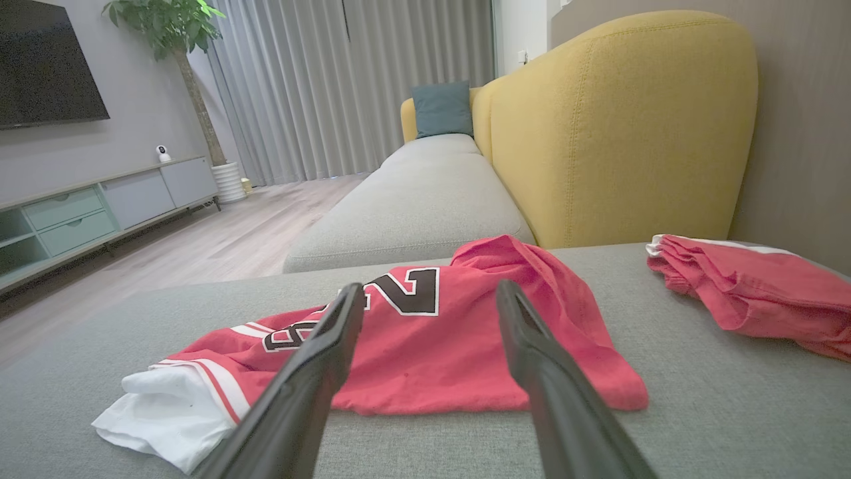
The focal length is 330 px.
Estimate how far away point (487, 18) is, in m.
3.18
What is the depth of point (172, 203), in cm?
251.0
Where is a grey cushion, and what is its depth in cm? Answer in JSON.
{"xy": [746, 418], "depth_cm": 20.3}
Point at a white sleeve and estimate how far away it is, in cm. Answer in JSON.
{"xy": [167, 421], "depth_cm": 26.5}
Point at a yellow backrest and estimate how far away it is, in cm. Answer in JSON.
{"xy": [625, 112], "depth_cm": 49.0}
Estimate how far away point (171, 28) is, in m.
2.68
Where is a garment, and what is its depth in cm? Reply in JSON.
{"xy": [769, 295], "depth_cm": 23.7}
